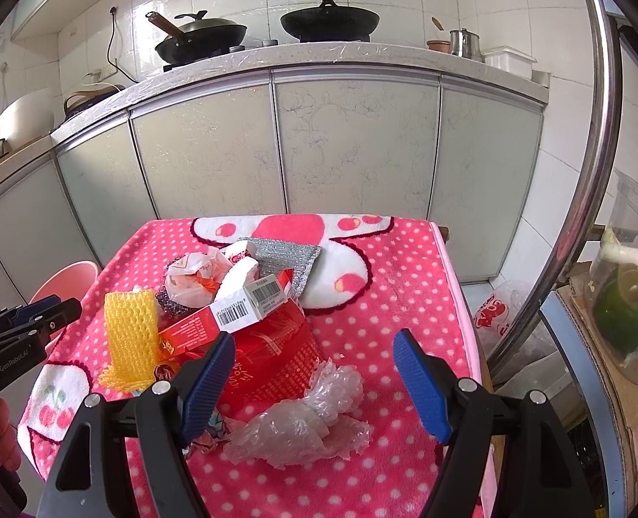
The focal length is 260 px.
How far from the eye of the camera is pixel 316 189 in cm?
63.9

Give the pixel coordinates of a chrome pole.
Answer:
(575, 231)

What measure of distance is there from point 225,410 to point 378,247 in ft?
0.809

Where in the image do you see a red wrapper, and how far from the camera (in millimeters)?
[279, 360], 170 millimeters

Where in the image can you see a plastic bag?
[502,309]

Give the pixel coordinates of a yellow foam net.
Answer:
[130, 334]

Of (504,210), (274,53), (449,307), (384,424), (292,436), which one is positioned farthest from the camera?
(504,210)

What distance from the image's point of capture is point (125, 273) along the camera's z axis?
12.32 inches

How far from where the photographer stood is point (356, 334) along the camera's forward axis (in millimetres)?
232

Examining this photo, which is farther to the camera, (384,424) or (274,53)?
(274,53)

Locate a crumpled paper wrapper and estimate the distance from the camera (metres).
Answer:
[193, 275], 0.217 metres

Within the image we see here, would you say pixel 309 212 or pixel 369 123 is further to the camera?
pixel 309 212

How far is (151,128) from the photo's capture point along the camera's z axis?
50.5cm

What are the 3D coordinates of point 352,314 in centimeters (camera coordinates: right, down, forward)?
(3.2, 5.3, 24.7)

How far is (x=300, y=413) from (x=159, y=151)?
681 millimetres

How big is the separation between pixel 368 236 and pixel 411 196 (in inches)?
15.42

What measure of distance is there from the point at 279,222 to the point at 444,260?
228 millimetres

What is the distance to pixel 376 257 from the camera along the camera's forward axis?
306mm

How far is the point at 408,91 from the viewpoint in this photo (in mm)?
486

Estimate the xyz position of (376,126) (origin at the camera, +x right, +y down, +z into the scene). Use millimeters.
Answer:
(132, -306, 543)

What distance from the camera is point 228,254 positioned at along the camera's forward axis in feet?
0.887

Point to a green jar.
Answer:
(626, 309)

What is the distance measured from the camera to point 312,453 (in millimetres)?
129
